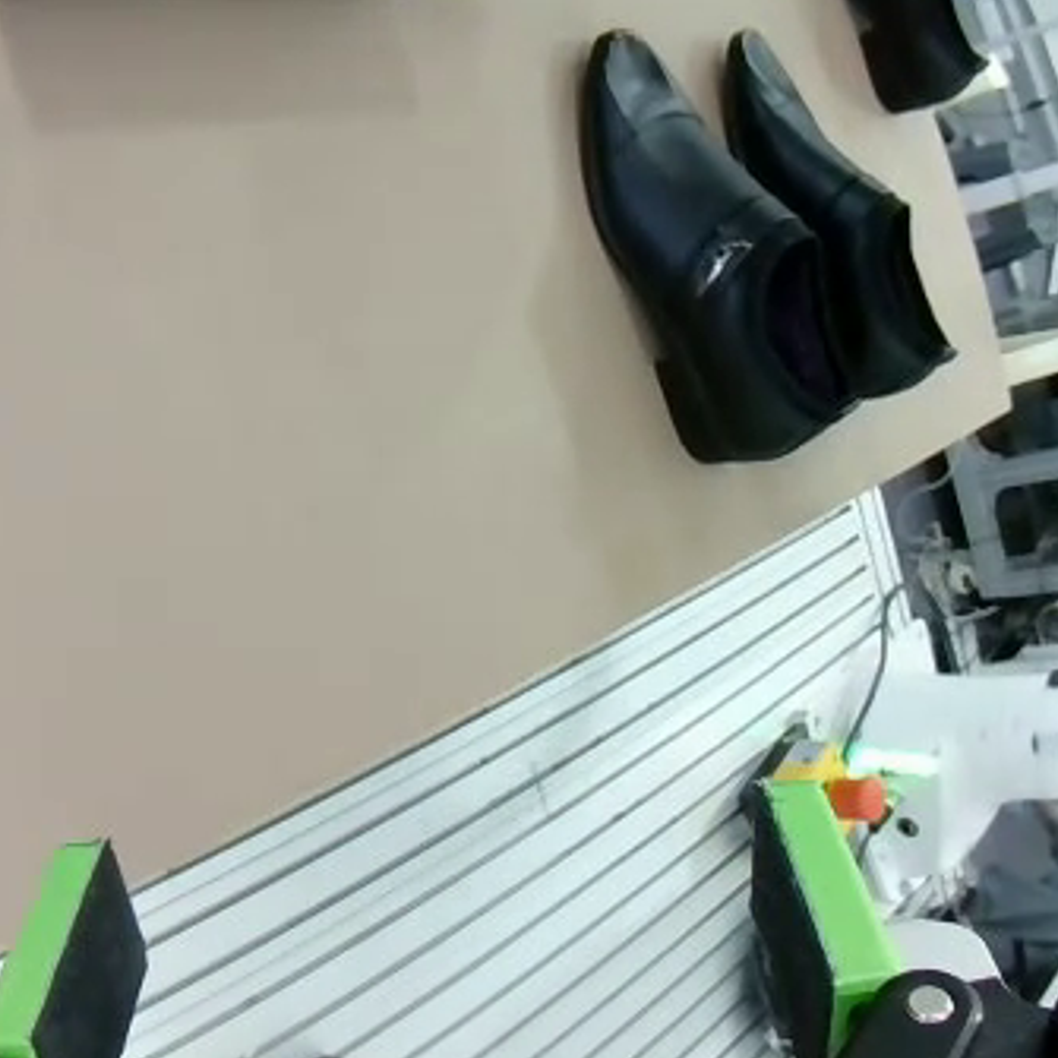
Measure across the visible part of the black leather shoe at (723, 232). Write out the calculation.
Real span ≈ 10.2 cm
Endpoints: (621, 273), (783, 209)
Apparent span = √((783 - 621)² + (273 - 209)²) = 174 px
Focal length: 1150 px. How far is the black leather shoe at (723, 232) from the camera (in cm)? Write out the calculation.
Depth = focal length × real span / apparent span = 1150 × 10.2 / 174 = 67.4 cm
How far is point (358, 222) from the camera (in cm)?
54.6
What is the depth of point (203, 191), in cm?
49.4
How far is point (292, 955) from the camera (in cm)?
62.8
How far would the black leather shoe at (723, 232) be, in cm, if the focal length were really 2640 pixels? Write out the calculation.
Depth = focal length × real span / apparent span = 2640 × 10.2 / 174 = 154.8 cm
